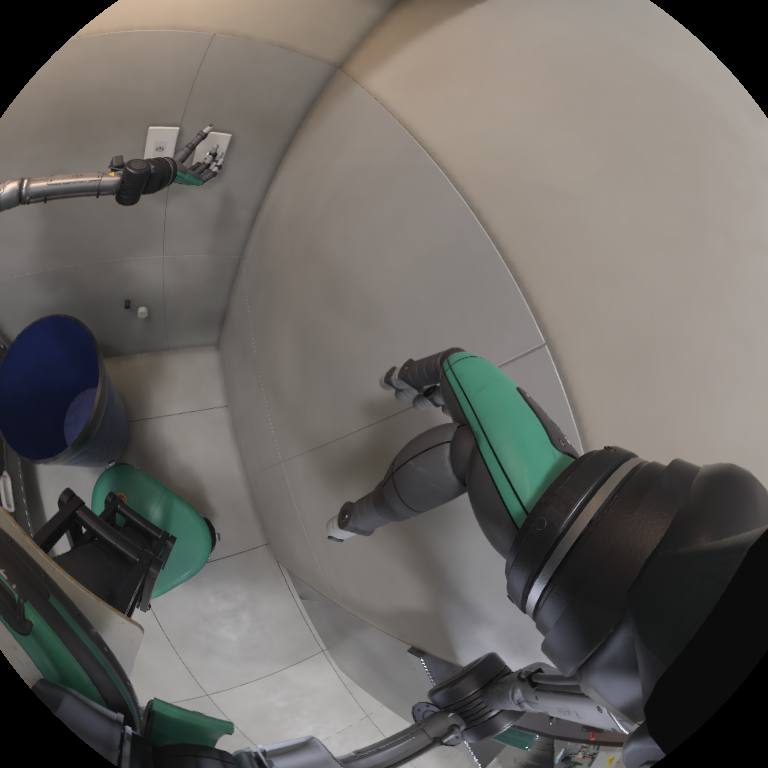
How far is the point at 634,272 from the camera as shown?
5.27 inches

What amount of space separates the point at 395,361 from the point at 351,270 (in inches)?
5.95

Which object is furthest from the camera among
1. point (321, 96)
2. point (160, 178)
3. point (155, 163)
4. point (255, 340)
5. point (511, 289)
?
point (255, 340)

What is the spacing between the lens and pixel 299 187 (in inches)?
18.76

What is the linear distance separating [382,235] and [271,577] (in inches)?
58.49

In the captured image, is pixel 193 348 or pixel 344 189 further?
pixel 193 348

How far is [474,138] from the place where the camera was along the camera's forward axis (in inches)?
7.94

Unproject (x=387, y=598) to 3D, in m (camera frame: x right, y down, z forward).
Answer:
(0.006, 0.395, 0.414)

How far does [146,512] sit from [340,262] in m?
1.10

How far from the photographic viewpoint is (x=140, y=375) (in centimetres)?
103.9

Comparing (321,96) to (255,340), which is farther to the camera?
(255,340)

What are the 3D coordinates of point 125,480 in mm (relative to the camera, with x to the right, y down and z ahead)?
(-969, 362, 693)

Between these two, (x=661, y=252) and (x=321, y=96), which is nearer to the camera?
(x=661, y=252)

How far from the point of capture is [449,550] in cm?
29.3

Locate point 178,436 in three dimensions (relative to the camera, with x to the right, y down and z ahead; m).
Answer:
(-0.985, 0.252, 1.084)

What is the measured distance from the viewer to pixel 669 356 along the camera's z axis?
12.3 cm

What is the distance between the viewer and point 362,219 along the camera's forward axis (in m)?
0.34

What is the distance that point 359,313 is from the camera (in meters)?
0.37

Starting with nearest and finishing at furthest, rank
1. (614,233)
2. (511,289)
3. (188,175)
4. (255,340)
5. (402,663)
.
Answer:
(614,233), (511,289), (188,175), (402,663), (255,340)

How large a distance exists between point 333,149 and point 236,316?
0.76 meters

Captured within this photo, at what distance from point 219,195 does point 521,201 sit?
2.579ft

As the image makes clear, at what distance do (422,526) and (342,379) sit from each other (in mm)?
237

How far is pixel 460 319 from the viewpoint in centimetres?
25.3
